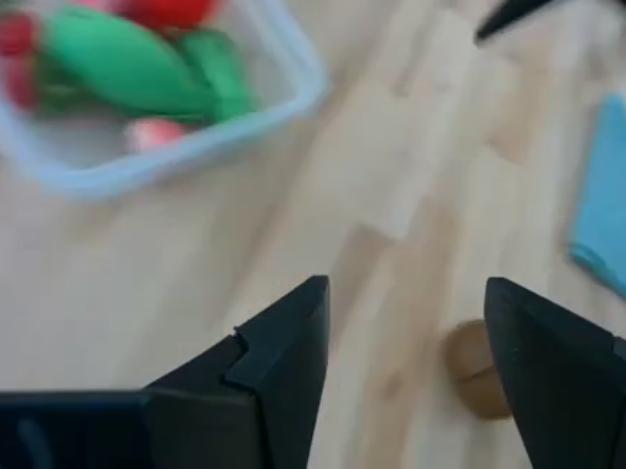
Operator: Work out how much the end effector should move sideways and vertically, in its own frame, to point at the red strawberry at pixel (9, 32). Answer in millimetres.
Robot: left by 214 and up by 63
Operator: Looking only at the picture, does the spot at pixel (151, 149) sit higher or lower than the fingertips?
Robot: higher
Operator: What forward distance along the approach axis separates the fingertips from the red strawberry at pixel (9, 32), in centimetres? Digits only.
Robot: 18.4
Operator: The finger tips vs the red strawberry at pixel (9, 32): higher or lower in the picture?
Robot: lower
